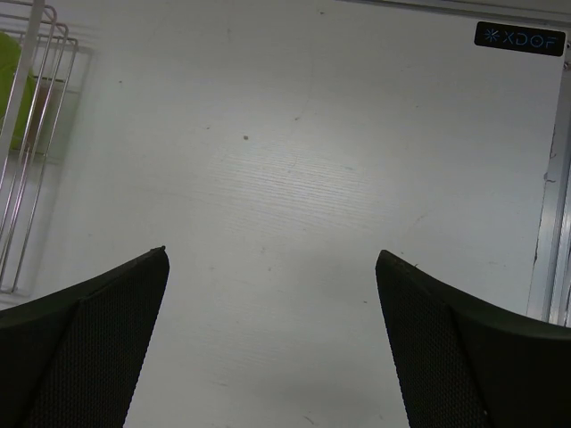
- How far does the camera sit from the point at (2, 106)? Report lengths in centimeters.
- Approx. 41.6 centimeters
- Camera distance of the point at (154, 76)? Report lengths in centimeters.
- Approx. 49.9 centimeters
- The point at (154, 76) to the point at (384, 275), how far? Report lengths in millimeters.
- Approx. 484 millimeters
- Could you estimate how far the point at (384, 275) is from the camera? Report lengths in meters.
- Approx. 0.137 meters
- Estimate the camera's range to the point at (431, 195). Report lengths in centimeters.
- Approx. 44.2 centimeters
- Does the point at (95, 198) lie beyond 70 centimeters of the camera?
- No
